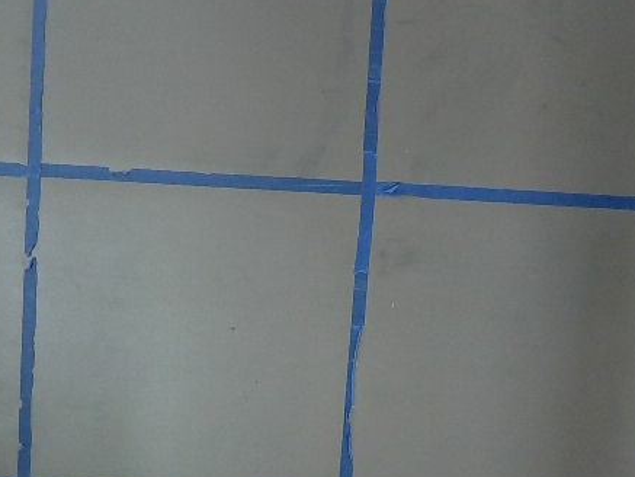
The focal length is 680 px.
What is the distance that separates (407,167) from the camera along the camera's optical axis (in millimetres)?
494

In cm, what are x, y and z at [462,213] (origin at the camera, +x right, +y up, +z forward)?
(10.5, 1.8, 49.8)

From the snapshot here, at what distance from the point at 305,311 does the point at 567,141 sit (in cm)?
22.6

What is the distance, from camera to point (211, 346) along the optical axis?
492 millimetres

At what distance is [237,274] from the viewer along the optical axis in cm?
49.1

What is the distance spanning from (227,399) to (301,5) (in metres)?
0.290

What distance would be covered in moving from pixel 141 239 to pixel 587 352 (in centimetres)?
33.9

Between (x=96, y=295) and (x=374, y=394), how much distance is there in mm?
217

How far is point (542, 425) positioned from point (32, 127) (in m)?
0.434

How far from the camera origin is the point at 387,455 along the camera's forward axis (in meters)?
0.502

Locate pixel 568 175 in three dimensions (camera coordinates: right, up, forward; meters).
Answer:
(0.182, 0.046, 0.500)

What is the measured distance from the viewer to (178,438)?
494 mm

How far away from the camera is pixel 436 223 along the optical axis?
497 millimetres

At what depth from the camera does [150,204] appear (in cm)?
48.6

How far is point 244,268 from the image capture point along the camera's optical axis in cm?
49.1

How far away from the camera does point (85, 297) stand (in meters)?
0.486

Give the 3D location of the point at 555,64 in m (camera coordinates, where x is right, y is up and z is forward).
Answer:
(0.170, 0.124, 0.496)

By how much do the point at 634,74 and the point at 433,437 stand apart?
300 millimetres
